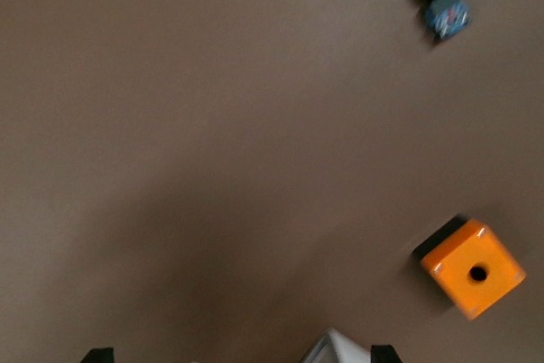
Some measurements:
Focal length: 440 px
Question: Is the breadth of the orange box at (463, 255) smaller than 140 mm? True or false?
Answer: true

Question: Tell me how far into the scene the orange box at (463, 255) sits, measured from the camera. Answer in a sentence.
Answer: The z-distance from the camera to the orange box at (463, 255) is 465 mm.

